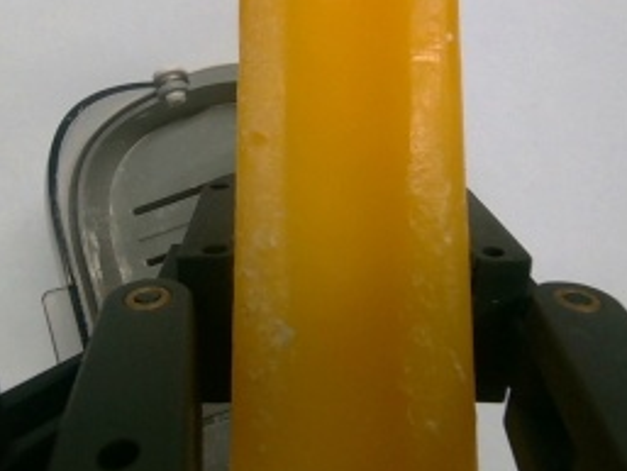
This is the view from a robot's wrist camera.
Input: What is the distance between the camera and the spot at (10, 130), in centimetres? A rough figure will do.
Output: 17 cm or so.
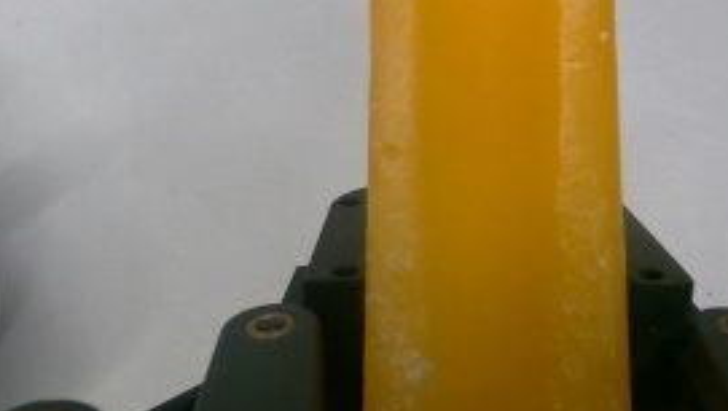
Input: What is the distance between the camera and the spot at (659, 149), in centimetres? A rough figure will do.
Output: 20 cm or so.
